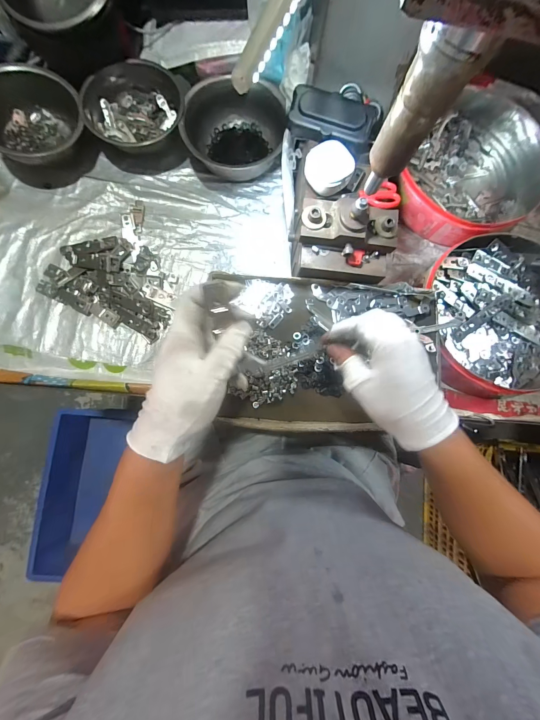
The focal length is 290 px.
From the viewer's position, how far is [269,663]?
0.181m

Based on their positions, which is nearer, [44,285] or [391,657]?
[391,657]

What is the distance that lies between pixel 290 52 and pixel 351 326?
1.475ft

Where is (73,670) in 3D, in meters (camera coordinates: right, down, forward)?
(-0.130, 0.205, 0.194)

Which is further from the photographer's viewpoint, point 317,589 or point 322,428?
point 322,428

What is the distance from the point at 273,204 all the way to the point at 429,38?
1.088ft

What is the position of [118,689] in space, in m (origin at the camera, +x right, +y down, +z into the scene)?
(-0.091, 0.197, 0.175)

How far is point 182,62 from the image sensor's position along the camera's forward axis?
0.428m

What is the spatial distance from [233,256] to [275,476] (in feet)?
1.117

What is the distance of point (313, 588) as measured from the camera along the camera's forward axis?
224mm

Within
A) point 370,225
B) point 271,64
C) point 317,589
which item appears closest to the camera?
point 317,589

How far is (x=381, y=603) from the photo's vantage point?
218mm

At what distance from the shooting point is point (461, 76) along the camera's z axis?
174 millimetres

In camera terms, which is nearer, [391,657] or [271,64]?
[391,657]

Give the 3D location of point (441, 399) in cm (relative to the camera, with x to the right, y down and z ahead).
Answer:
(15.4, 3.5, 25.9)

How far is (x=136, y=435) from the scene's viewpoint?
23.7 centimetres

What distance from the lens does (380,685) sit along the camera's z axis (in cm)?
17.3

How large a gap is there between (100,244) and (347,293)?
36.9cm

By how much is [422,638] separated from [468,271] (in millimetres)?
464

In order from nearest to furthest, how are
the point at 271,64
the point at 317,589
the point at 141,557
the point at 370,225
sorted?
1. the point at 317,589
2. the point at 141,557
3. the point at 370,225
4. the point at 271,64

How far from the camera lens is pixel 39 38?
41.0 cm

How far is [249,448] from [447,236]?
478mm

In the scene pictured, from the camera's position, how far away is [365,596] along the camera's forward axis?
222 mm
